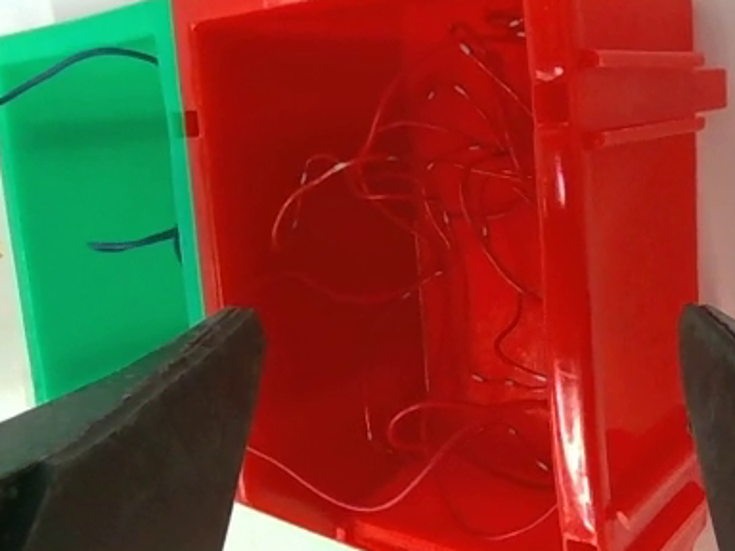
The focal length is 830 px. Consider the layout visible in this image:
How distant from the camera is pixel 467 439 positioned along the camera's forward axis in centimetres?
27.6

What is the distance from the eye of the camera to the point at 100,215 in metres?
0.328

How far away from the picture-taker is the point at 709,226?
0.206m

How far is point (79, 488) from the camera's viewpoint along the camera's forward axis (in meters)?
0.088

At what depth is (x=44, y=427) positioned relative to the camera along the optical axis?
9.8 centimetres

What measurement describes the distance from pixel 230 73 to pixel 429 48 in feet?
0.218

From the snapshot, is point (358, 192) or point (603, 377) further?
point (358, 192)

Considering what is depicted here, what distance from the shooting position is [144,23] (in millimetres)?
235

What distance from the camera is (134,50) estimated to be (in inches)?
9.86

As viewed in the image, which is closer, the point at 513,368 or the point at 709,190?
the point at 709,190

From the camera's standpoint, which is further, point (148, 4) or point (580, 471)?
point (148, 4)

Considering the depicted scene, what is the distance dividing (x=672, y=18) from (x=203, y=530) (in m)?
0.151

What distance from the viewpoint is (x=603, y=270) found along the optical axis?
157 mm

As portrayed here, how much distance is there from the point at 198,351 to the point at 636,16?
11.8cm

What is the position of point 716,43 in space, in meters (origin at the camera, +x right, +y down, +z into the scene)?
(0.088, -0.058, 0.195)

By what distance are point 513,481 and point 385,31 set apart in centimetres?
14.6

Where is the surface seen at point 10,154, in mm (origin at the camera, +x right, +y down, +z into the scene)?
(-125, -44, 309)

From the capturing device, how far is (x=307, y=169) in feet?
0.792

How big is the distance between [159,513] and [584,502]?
0.087m

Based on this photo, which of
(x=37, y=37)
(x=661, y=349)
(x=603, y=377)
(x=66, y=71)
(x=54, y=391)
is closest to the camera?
(x=603, y=377)

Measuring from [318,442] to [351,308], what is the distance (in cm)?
4.1

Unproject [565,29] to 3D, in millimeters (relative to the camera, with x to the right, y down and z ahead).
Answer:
(35, -44, 142)

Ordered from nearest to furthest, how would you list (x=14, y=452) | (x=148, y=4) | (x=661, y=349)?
(x=14, y=452) → (x=661, y=349) → (x=148, y=4)
